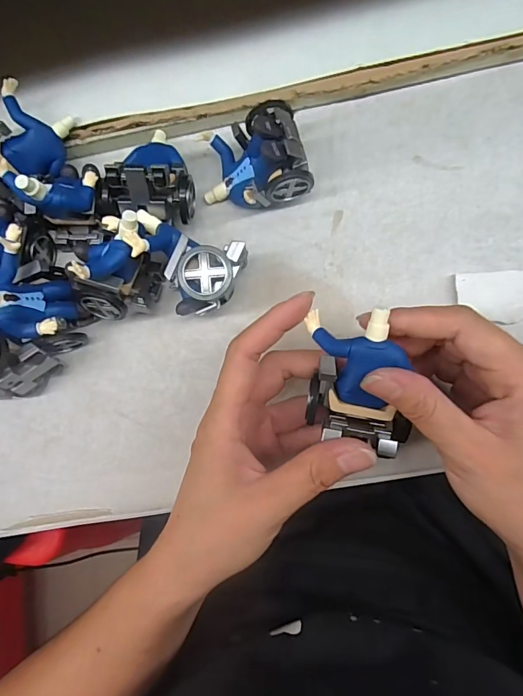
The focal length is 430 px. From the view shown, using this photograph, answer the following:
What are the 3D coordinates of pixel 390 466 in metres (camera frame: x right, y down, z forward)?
(0.071, 0.066, 0.237)

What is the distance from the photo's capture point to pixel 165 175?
227mm

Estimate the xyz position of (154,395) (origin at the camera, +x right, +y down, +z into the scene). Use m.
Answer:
(-0.065, 0.029, 0.261)

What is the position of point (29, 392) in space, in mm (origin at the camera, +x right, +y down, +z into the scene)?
(-140, 27, 260)

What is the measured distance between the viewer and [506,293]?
0.237 metres

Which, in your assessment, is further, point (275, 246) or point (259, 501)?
point (275, 246)

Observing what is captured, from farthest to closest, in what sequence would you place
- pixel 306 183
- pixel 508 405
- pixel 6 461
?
1. pixel 6 461
2. pixel 306 183
3. pixel 508 405

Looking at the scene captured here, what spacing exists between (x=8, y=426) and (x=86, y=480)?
2.38 inches

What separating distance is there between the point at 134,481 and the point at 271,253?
161mm

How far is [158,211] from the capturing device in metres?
0.240

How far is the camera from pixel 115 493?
0.258 meters

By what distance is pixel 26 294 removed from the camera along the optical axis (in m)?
0.236

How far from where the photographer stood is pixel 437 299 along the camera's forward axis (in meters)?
0.247

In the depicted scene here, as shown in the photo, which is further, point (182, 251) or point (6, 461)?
point (6, 461)

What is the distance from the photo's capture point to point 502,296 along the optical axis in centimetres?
23.7

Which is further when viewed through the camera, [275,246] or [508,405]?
[275,246]

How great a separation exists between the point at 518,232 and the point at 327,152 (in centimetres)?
12.1

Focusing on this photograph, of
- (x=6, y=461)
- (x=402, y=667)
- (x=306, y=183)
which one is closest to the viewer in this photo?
(x=402, y=667)

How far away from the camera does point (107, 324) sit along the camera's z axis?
27.0 cm

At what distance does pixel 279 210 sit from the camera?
0.864 ft

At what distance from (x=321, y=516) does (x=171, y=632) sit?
0.156m

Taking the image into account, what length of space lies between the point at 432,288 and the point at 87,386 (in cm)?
21.5

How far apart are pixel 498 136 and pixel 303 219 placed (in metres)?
0.122
